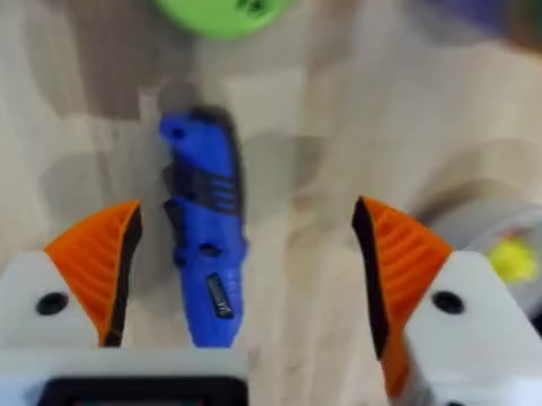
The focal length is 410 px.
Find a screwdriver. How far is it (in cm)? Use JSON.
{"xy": [204, 236], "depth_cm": 26.7}
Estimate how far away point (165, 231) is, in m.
0.303
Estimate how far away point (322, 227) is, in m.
0.350
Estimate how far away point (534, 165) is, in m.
0.389
